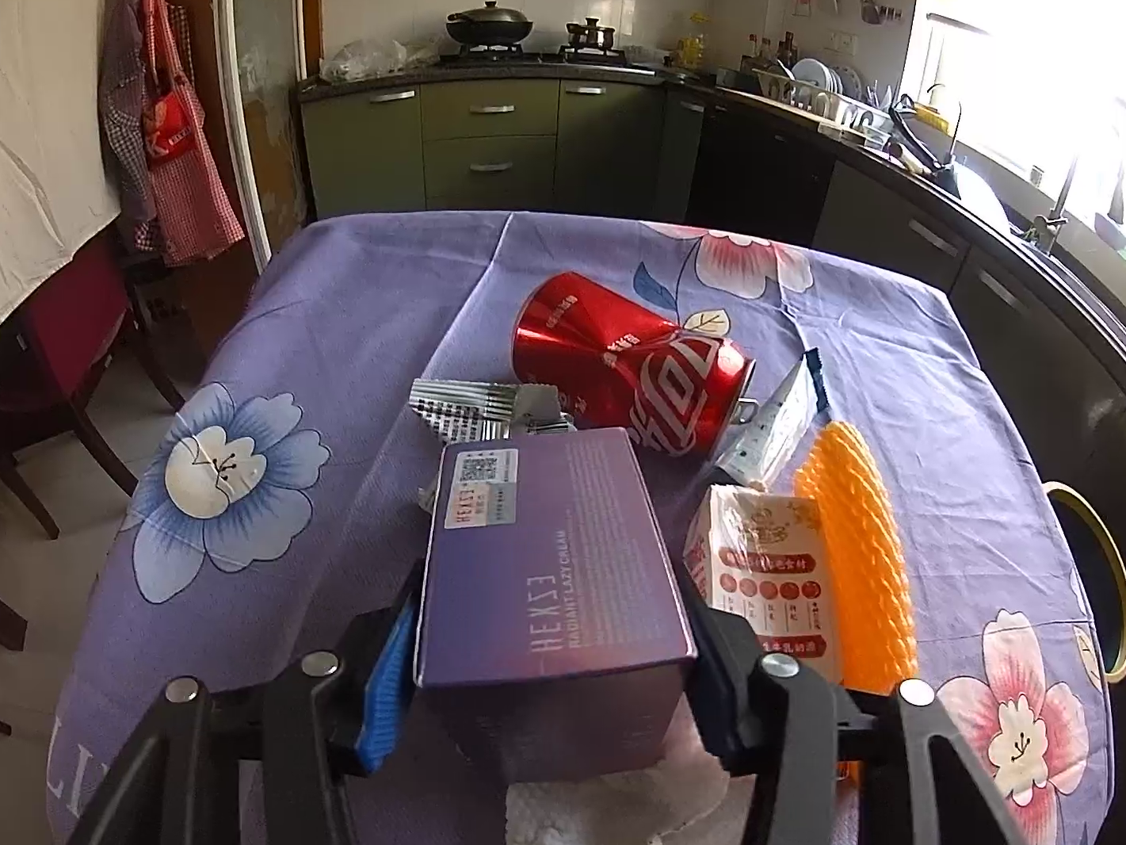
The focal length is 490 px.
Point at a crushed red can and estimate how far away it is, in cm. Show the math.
Position in the image: (620, 362)
Edge pixels: (517, 322), (732, 416)
Size in the image = √((732 - 517)² + (416 - 322)²) = 235 px
Real size ≈ 10.6 cm
Distance = focal length × real size / size in the image = 490 × 10.6 / 235 = 22.1 cm
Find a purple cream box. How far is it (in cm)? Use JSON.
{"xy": [554, 642], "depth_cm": 8.6}
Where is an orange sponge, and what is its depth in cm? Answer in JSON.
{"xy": [840, 477], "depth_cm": 16.0}
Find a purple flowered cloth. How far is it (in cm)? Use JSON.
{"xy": [272, 520], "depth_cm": 20.1}
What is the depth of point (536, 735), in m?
0.097
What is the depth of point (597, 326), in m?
0.212
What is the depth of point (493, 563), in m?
0.102
